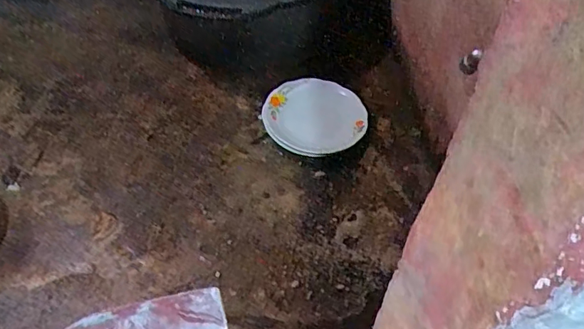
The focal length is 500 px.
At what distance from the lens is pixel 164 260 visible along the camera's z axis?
0.812m

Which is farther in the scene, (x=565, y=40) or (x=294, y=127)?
(x=294, y=127)

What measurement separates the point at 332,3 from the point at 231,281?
0.649 metres

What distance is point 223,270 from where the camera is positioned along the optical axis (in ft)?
2.671

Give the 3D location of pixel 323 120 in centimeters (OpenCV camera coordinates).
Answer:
(6.5, -8.9, 102.8)

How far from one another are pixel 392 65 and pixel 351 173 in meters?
0.280

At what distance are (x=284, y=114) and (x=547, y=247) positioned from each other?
81.9 centimetres

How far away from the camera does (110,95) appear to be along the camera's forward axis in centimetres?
93.8

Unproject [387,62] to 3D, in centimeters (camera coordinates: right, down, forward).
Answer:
(20.7, -22.3, 109.8)

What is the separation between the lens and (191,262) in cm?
81.5

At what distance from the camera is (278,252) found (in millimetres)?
854

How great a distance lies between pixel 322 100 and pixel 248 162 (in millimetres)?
205

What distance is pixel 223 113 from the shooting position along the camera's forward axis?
1046 millimetres

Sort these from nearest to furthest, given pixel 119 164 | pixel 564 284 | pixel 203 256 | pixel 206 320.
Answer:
1. pixel 206 320
2. pixel 564 284
3. pixel 203 256
4. pixel 119 164

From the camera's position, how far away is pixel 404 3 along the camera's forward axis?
1.107m

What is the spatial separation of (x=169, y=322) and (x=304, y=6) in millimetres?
998

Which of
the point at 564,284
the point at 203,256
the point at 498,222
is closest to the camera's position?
the point at 564,284

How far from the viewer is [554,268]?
0.761ft

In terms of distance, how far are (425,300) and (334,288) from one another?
0.423 metres

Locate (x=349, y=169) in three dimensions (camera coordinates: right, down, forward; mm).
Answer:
(112, 9, 983)

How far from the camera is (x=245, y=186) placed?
93.3 centimetres

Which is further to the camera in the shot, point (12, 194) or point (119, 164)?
point (119, 164)
